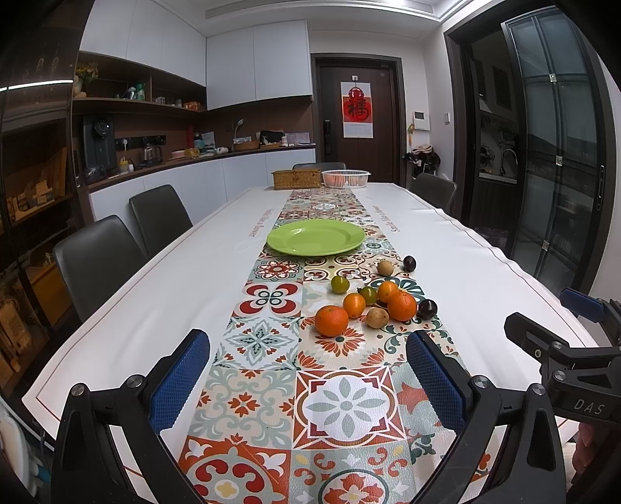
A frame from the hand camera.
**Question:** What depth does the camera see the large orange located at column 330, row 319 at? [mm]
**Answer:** Close to 273 millimetres.

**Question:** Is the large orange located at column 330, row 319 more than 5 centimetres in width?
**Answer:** no

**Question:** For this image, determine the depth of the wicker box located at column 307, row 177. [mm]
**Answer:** Depth: 1213 millimetres.

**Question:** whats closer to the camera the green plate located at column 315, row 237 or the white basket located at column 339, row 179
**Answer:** That would be the green plate.

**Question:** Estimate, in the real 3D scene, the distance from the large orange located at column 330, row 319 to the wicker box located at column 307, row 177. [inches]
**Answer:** I'd say 42.3 inches.

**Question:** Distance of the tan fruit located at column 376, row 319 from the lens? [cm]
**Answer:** Around 27.7 centimetres.

